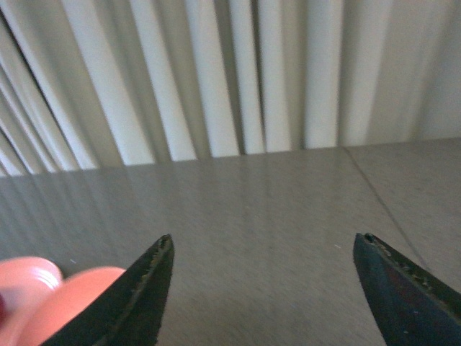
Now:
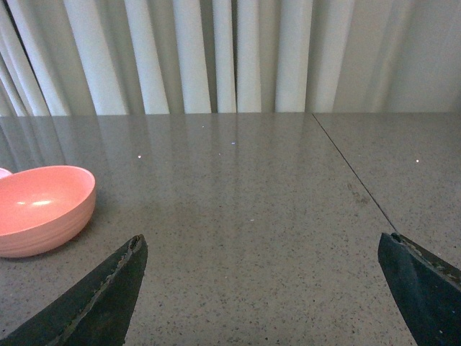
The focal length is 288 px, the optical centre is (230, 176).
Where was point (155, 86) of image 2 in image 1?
[180, 134]
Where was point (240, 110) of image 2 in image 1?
[268, 149]
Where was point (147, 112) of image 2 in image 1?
[174, 159]
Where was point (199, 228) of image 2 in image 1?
[251, 330]
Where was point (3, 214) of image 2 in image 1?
[59, 325]
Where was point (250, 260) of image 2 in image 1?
out of view
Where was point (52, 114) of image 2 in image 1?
[82, 167]
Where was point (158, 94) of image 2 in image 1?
[184, 141]
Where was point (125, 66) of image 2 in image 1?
[148, 115]
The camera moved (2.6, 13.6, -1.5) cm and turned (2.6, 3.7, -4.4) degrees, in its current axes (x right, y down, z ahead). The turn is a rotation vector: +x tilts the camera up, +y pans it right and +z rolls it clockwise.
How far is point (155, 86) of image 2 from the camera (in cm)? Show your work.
Match in image 1: (180, 134)
Lens distortion: small
Without the rotation = (180, 134) rotated by (-2.6, -3.7, 4.4) degrees = (164, 142)
Shift in y = 142 - 86 = 56 px
Pixels from centre = 142 - 176 = -34 px
Depth = (focal length · move down - pixels from centre · move ahead) / shift = (288 · 13.6 - (-34) · (-1.5)) / 56 = (3916.8 - 51) / 56 = 3865.8 / 56 = 69.0 cm
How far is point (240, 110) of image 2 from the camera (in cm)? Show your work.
Match in image 1: (268, 149)
Lens distortion: small
Without the rotation = (268, 149) rotated by (-2.6, -3.7, 4.4) degrees = (251, 165)
Shift in y = 165 - 110 = 55 px
Pixels from centre = 165 - 176 = -11 px
Depth = (focal length · move down - pixels from centre · move ahead) / shift = (288 · 13.6 - (-11) · (-1.5)) / 55 = (3916.8 - 16.5) / 55 = 3900.3 / 55 = 70.9 cm
